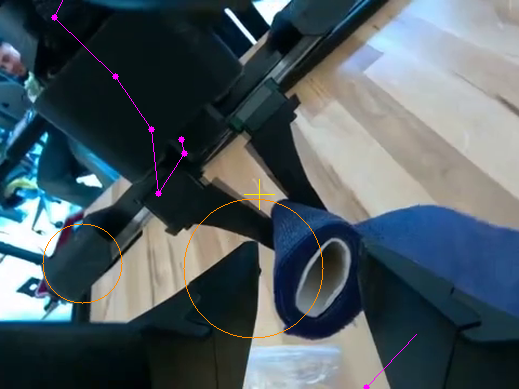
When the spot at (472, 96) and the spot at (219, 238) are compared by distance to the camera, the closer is the spot at (472, 96).
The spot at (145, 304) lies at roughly 478 mm from the camera.
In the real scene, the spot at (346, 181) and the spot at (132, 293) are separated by 350 mm, point to point.
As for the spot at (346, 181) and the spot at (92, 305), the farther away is the spot at (92, 305).
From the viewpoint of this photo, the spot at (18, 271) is 3070 mm away.
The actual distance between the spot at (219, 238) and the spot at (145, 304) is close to 146 mm.
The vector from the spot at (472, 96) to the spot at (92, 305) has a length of 589 mm.
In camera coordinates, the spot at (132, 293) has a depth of 507 mm.
